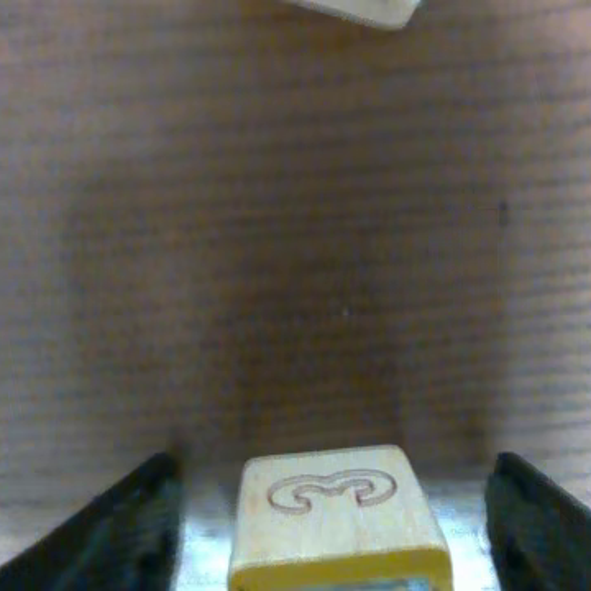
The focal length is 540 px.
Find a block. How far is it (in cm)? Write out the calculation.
Location: (335, 522)
Endpoints: (237, 518), (435, 518)
Apparent size = 435 - 237 = 198 px
Actual size ≈ 2.9 cm
Depth = focal length × actual size / apparent size = 540 × 2.9 / 198 = 7.9 cm
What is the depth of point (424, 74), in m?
0.089
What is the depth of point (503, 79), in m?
0.090
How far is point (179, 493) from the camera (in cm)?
9.6
